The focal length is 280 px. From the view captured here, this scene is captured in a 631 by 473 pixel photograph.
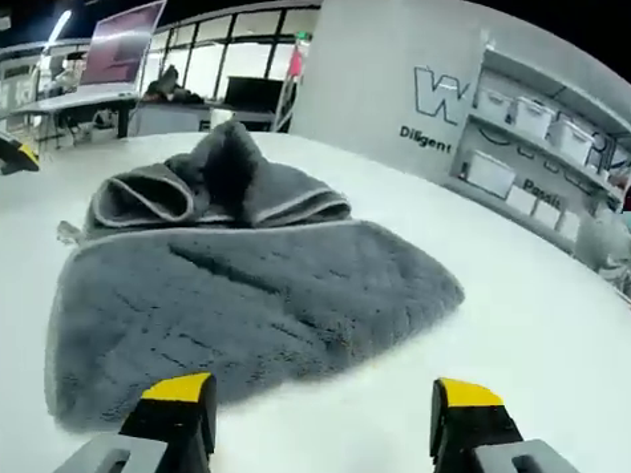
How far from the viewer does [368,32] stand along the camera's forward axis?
7.217ft

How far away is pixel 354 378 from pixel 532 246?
74.4cm

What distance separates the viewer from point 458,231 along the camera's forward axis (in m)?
0.508

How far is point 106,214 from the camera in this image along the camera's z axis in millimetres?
226

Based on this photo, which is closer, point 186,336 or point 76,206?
point 186,336

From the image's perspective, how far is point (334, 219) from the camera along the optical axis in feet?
1.126

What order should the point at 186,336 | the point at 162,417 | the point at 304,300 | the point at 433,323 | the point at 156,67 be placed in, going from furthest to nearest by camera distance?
1. the point at 156,67
2. the point at 433,323
3. the point at 304,300
4. the point at 186,336
5. the point at 162,417

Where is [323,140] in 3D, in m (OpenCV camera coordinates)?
(0.081, -0.970, 2.717)

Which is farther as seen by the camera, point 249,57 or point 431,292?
point 249,57

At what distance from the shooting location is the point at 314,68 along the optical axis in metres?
2.483

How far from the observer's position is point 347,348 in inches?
6.49

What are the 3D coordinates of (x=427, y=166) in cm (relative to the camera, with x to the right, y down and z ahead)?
(105.3, -66.9, 246.6)

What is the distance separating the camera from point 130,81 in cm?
47.9

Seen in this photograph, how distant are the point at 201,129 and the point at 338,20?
1762 mm

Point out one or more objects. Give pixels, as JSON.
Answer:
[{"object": "white table", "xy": [565, 320]}]

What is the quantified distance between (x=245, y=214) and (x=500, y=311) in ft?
1.006

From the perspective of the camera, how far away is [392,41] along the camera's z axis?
2.173 meters

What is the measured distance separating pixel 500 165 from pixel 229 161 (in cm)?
223.9
